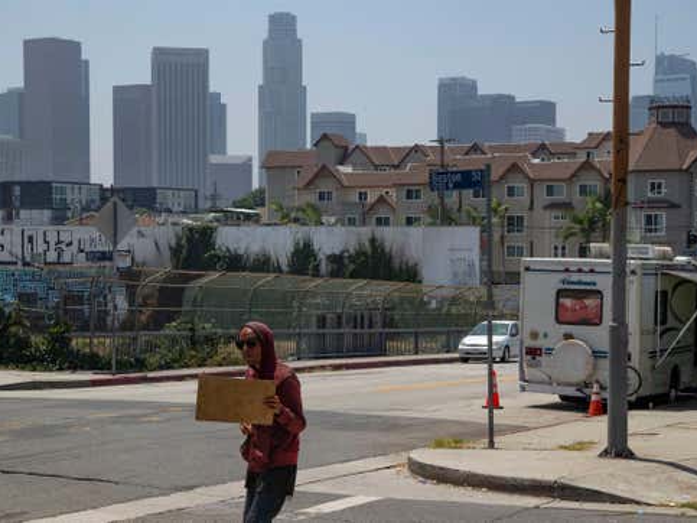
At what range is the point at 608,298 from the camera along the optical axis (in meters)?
21.2

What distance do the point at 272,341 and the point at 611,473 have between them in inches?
236

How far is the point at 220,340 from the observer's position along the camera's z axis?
34.7 metres

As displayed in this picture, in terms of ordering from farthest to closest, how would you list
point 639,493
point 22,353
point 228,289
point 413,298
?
point 413,298 > point 228,289 > point 22,353 > point 639,493

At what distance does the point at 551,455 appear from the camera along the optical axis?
14.5 m

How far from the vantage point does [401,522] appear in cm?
1125

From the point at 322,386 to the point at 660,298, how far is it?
8.78 metres

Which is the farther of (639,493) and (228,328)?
(228,328)

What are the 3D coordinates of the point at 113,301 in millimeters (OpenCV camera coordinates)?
(-5402, 912, 29241)

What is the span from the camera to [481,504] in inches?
481

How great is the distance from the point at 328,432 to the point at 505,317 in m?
32.5

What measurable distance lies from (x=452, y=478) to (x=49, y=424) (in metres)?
7.54

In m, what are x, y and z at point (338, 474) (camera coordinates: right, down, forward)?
(-0.11, 2.43, 14.43)

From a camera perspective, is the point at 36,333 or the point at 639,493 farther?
the point at 36,333

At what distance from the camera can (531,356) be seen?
72.9 ft

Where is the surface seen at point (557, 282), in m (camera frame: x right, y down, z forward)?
(3.63, 0.36, 21.79)

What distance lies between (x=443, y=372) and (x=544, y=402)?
9.99 metres

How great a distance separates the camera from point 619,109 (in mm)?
13708

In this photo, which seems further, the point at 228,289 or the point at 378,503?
the point at 228,289

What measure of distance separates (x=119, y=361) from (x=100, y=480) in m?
17.8

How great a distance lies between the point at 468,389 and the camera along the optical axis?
26.9m

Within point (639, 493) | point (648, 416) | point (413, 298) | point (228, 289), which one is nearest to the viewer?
point (639, 493)

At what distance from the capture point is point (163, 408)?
21719mm
